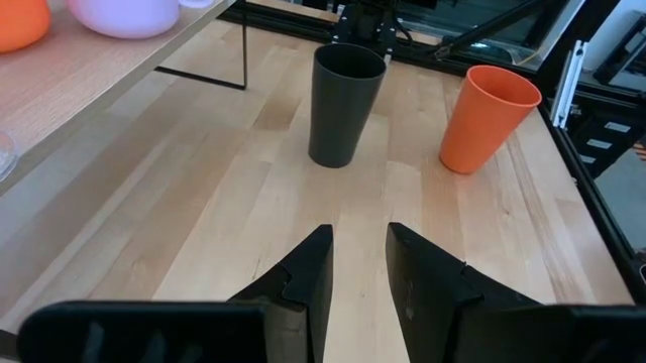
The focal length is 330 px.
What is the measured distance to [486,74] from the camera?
0.398 meters

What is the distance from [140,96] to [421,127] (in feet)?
1.357

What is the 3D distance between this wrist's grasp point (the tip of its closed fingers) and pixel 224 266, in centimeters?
22.8

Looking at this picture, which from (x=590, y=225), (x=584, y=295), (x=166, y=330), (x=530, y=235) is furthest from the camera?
(x=590, y=225)

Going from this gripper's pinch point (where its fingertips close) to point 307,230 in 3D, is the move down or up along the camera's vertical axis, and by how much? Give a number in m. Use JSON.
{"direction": "down", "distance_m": 0.029}

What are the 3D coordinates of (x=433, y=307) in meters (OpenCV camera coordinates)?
(0.022, 0.025, 0.067)

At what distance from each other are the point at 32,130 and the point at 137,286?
15.2 cm

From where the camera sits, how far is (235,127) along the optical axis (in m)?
0.440

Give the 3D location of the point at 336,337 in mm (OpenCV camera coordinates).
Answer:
(9, 130, 277)

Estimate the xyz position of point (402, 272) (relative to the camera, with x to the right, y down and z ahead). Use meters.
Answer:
(0.020, 0.023, 0.085)

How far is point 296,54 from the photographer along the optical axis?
0.608 meters

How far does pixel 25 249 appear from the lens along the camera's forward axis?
11.16 inches

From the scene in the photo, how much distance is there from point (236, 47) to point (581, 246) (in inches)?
23.85

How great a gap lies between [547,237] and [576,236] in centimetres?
4.4

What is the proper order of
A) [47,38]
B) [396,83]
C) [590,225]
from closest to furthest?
[47,38]
[590,225]
[396,83]

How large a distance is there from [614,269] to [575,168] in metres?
0.179

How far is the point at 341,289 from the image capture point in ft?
1.008

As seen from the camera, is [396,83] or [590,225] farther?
[396,83]

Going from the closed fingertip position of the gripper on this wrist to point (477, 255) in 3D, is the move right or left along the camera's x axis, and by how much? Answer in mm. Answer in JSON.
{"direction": "right", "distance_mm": 158}

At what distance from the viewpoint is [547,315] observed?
3.7cm

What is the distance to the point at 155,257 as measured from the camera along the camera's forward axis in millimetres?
298

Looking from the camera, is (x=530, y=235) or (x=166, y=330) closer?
(x=166, y=330)

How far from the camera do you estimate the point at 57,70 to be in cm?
22.2

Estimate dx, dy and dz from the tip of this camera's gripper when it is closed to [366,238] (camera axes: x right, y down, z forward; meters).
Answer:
(0.034, 0.038, 0.242)

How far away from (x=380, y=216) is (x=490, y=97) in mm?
176

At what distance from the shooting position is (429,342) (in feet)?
0.232

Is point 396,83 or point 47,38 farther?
point 396,83
